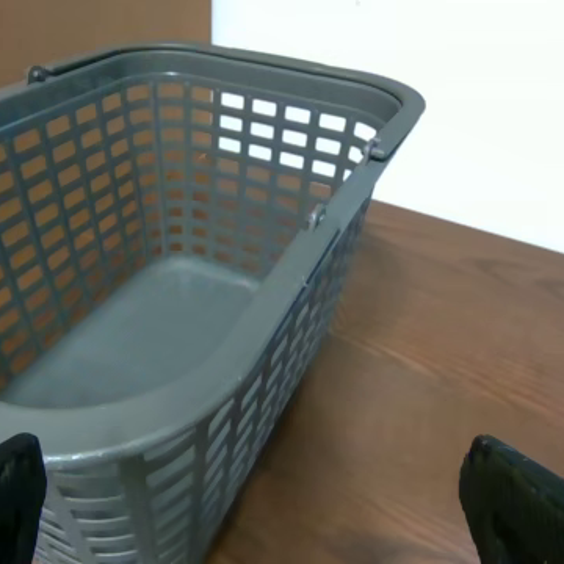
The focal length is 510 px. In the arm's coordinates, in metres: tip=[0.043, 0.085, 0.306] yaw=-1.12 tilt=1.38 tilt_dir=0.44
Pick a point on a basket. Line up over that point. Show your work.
Basket: at (373, 141)
Where the gripper would land: below the picture
Offset right in the picture ≈ 0.083 m
Offset up in the picture ≈ 0.262 m
Picture right, in the arm's axes = (cos(yaw), sin(yaw)) = (cos(-1.12), sin(-1.12)) = (0.436, -0.900)
Picture up, in the arm's axes = (-sin(yaw), cos(yaw)) = (0.900, 0.436)
Move = offset right · picture right + offset up · picture up = 0.083 · (0.436, -0.900) + 0.262 · (0.900, 0.436) = (0.272, 0.040) m
Goal = tip + move = (0.043, 0.085) + (0.272, 0.040) = (0.315, 0.125) m
Distance to move = √(0.272² + 0.040²) = 0.275 m
Lined up before the move (within 0.02 m)? 0.275 ≥ 0.02, so no
